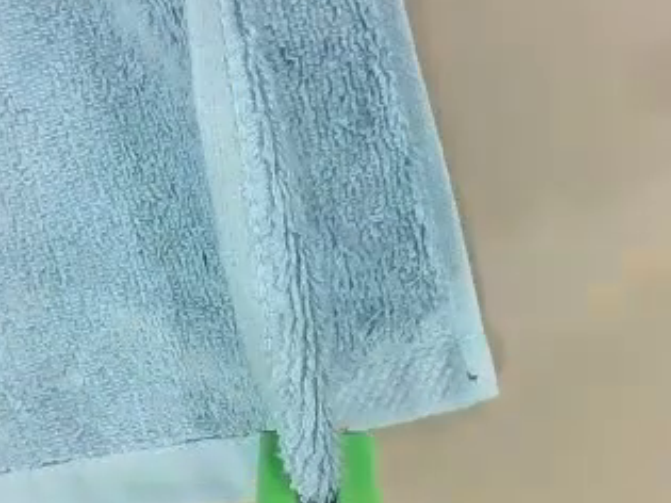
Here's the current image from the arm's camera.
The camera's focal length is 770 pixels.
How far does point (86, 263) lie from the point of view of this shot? I'd estimate 6.7 inches.
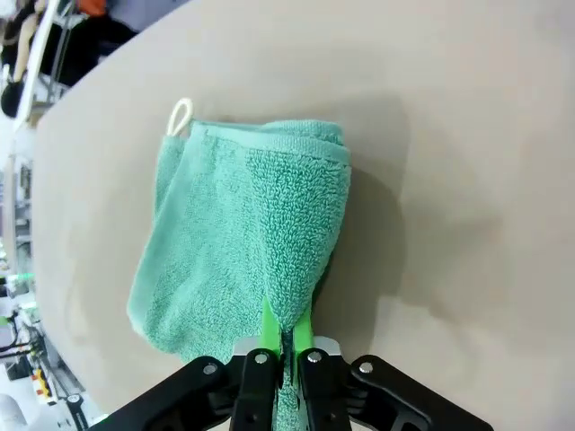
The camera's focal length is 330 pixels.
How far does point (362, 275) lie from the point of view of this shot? I'd estimate 6.8 inches.
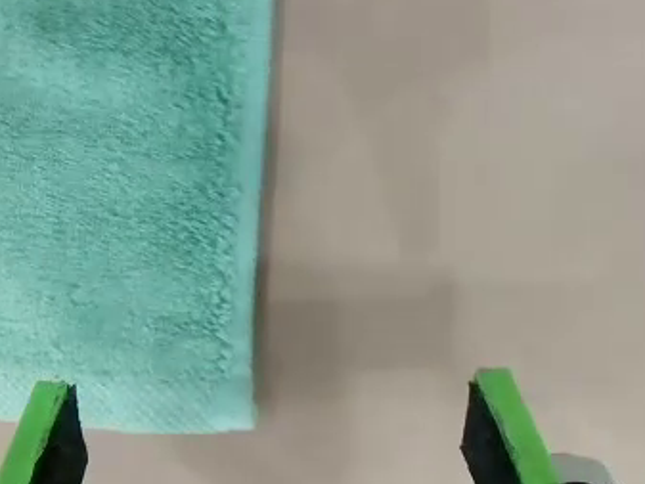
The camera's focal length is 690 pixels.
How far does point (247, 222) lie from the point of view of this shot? I'd estimate 6.3 inches.
